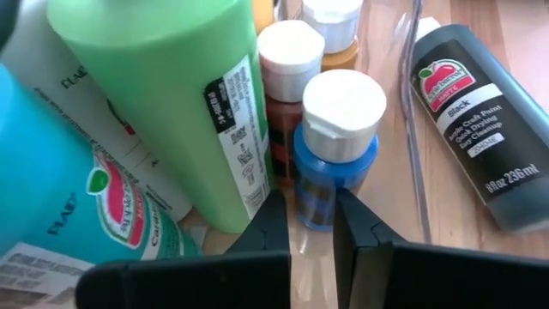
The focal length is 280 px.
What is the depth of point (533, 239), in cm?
16.2
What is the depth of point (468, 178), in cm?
18.3
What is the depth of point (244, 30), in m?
0.073
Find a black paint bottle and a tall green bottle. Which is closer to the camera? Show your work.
Black paint bottle: at (489, 117), depth ~ 15.5 cm
Tall green bottle: at (165, 51), depth ~ 6.1 cm
Compare the depths: 6.1 < 15.5
Closer: tall green bottle
